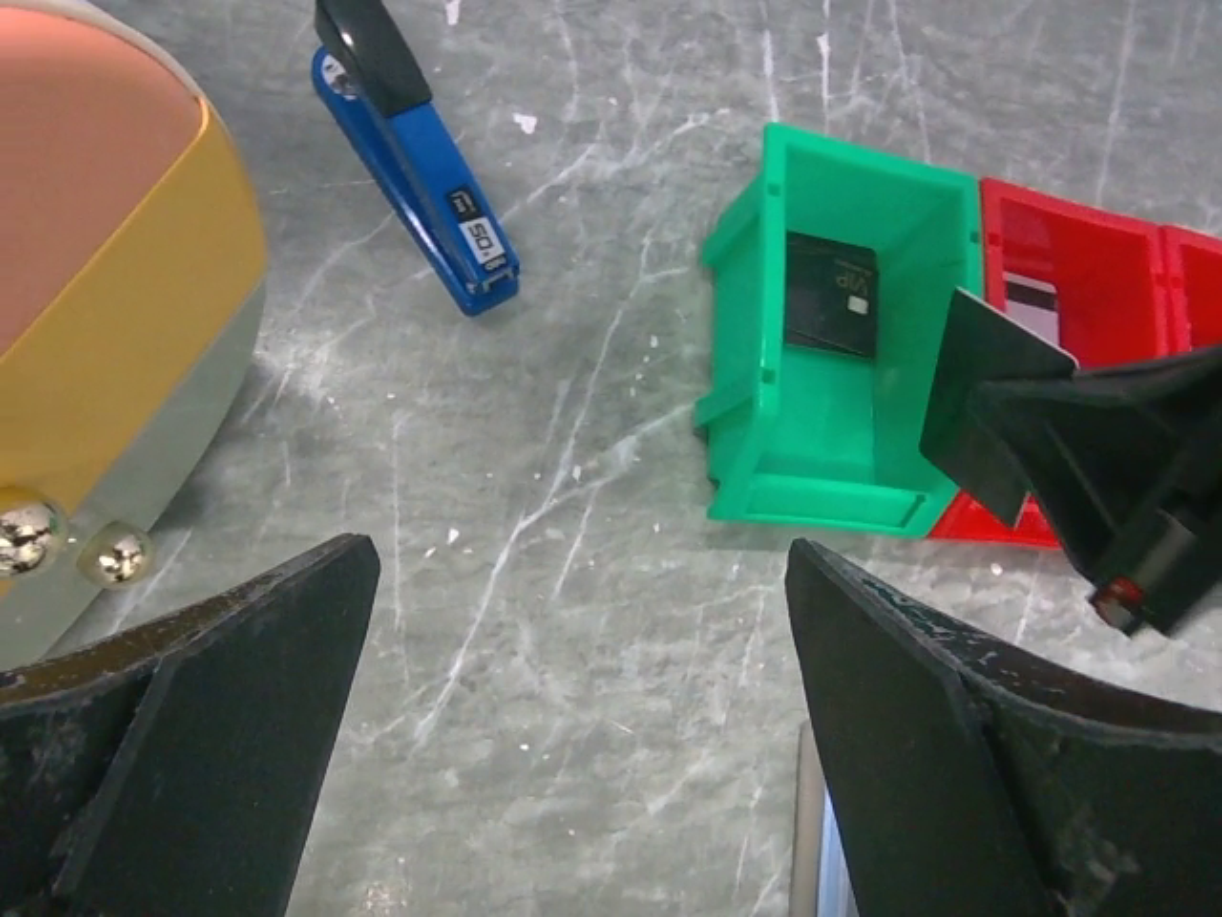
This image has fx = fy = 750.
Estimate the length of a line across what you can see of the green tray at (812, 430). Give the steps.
True size: about 18.5 cm
Edges: (819, 526), (854, 145)
Size in the image = sqrt((854 - 819)^2 + (526 - 145)^2) = 383 px
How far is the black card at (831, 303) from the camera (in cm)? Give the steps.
True size: about 6.4 cm
Edges: (831, 241), (831, 350)
Size in the image = 350 - 241 = 109 px
Distance = focal length * true size / size in the image = 750 * 6.4 / 109 = 44.0 cm
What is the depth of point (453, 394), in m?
0.362
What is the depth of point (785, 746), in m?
0.377
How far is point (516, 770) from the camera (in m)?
0.339
